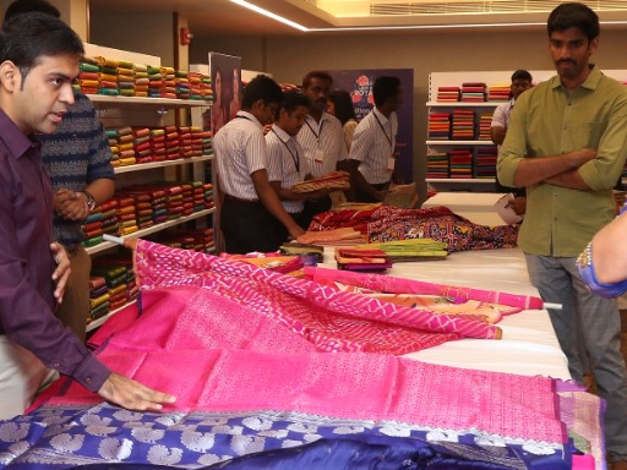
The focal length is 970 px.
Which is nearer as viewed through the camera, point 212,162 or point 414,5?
point 212,162

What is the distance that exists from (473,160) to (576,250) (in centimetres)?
801

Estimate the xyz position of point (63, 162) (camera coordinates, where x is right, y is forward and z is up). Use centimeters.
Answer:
(-104, 395, 30)

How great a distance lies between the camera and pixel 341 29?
43.6 feet

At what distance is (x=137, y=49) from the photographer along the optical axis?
387 inches

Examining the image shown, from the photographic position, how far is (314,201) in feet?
21.5

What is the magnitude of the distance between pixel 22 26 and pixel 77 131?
166cm

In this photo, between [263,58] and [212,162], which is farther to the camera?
[263,58]

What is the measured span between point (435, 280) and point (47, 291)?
1743mm

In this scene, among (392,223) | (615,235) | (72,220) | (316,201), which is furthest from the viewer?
(316,201)

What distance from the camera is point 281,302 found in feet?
9.51

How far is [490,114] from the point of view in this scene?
37.8 feet

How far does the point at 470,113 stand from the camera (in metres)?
11.6

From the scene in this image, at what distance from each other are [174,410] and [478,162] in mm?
10083

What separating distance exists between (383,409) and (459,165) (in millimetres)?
9942

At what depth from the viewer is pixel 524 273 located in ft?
13.5

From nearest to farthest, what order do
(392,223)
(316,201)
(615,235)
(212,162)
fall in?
1. (615,235)
2. (392,223)
3. (316,201)
4. (212,162)

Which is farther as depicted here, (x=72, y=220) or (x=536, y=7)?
(x=536, y=7)

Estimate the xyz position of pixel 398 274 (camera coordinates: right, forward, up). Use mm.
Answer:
(338, 3959, -163)

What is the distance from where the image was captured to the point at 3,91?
2375mm

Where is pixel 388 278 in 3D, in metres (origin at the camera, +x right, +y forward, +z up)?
(0.26, 3.40, -0.15)

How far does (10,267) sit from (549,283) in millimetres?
2459

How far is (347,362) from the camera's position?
2316 millimetres
